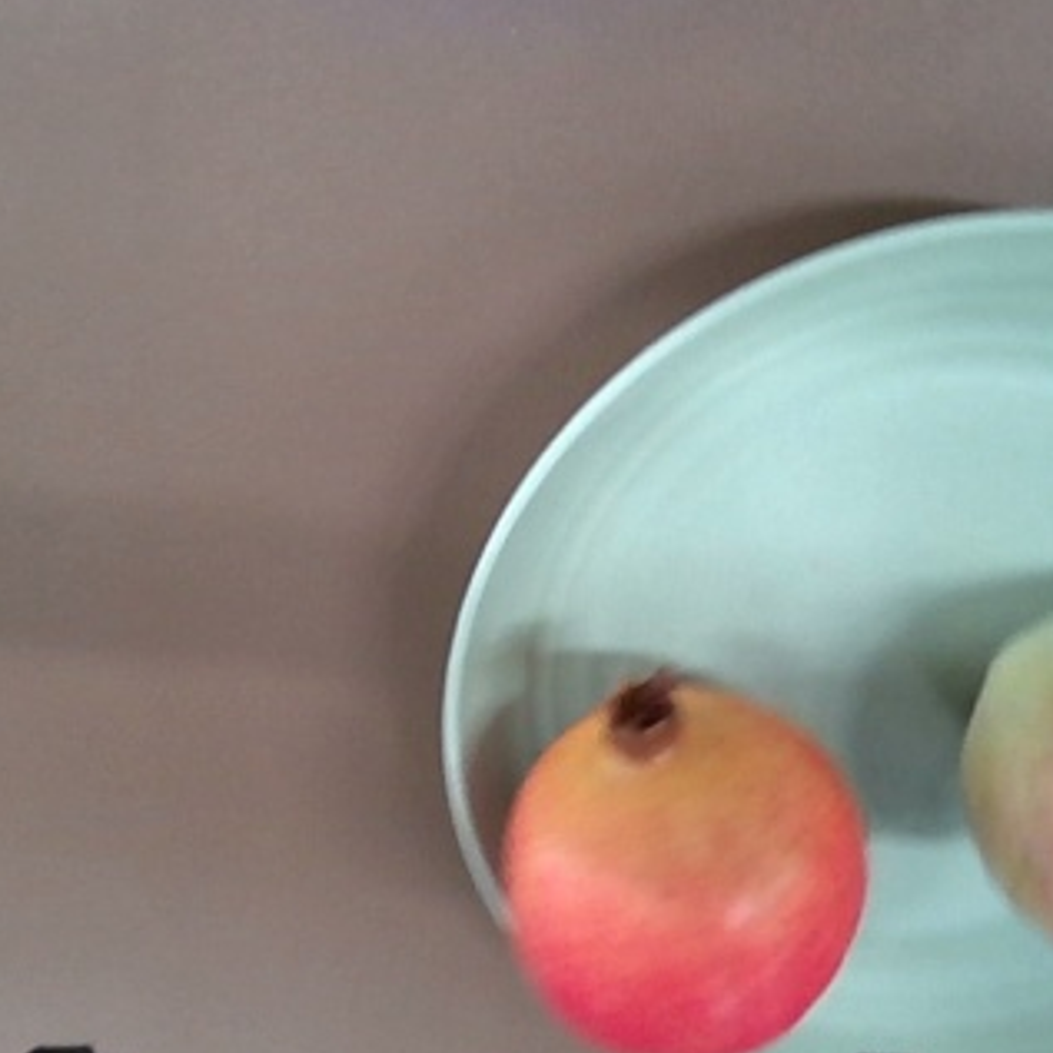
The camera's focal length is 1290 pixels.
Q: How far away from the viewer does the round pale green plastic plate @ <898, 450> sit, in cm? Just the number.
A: 27.5
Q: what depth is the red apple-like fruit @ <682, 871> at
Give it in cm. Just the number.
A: 23.3
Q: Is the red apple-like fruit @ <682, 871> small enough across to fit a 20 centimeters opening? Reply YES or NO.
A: YES
